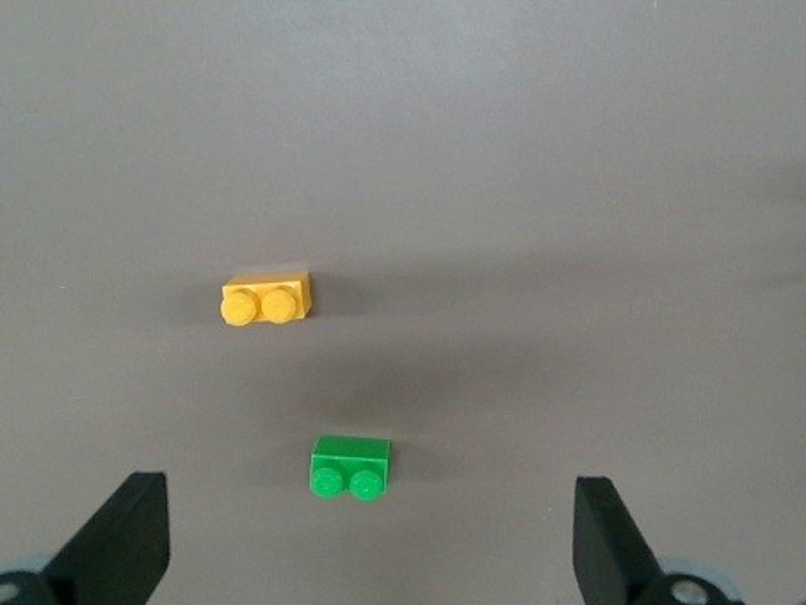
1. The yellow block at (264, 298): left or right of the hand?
Left
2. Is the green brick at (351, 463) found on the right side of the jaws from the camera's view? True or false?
False
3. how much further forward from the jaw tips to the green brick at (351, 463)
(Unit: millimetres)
Roughly 388mm
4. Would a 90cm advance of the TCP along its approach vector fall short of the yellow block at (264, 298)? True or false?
False
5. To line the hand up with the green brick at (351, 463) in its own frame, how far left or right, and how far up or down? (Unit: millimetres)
45mm to the left, then 164mm down
